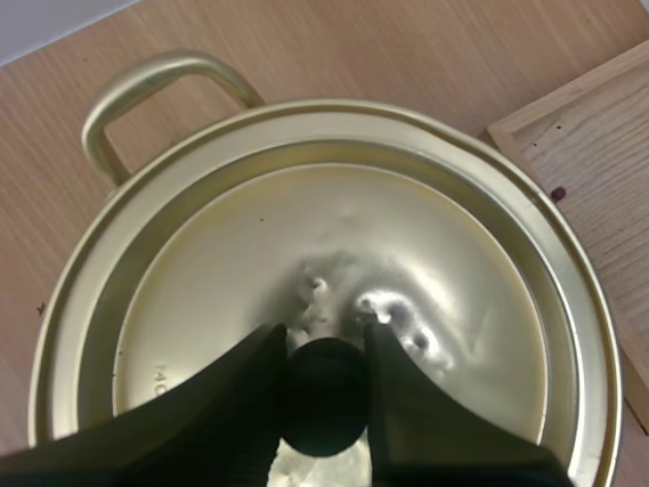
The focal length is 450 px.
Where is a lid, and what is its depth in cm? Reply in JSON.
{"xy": [317, 217], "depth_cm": 14.0}
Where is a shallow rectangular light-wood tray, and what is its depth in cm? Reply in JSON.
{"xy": [632, 137], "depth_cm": 21.5}
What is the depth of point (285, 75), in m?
0.222
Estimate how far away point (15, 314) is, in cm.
19.9
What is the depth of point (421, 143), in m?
0.140
